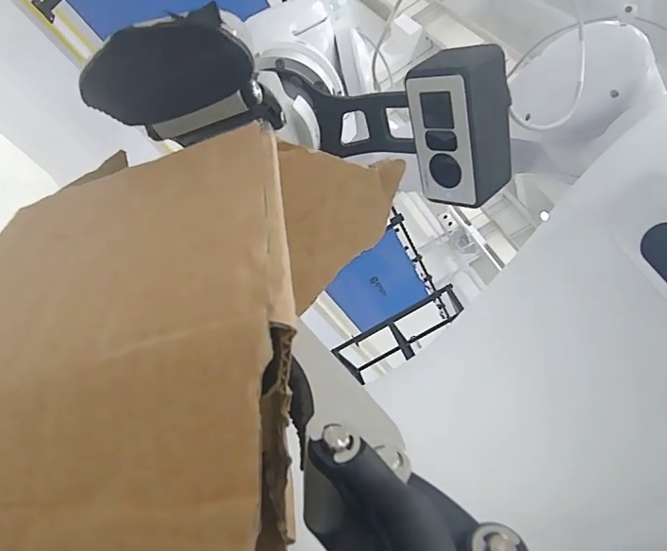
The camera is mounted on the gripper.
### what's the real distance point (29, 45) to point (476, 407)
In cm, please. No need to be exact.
roughly 271 cm

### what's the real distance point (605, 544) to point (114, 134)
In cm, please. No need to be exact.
roughly 277 cm

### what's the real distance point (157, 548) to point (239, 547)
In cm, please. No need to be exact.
roughly 1 cm

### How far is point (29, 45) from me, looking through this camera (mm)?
roughly 2133 mm

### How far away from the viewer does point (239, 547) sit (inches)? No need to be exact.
roughly 2 in

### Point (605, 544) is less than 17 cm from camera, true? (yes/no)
no

